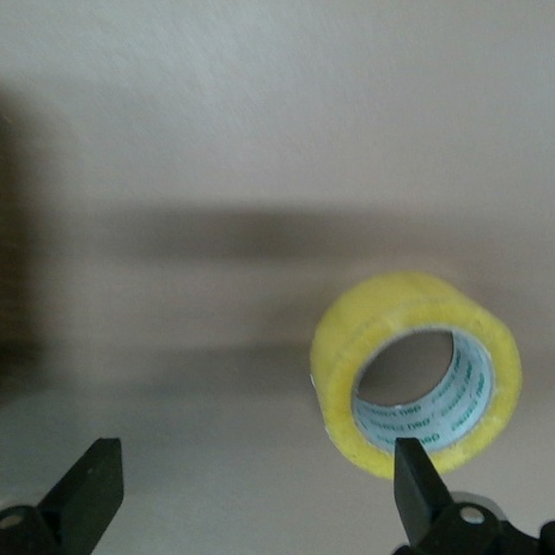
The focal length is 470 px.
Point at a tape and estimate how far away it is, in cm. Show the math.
Pixel: (458, 418)
Edge pixels: (388, 274), (446, 472)
Apparent size = √((446 - 388)² + (472 - 274)²) = 206 px
True size ≈ 12.1 cm
Depth = focal length · true size / apparent size = 470 · 12.1 / 206 = 27.6 cm
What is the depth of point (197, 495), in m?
0.30
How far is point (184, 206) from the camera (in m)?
0.25
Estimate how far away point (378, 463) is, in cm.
25.9
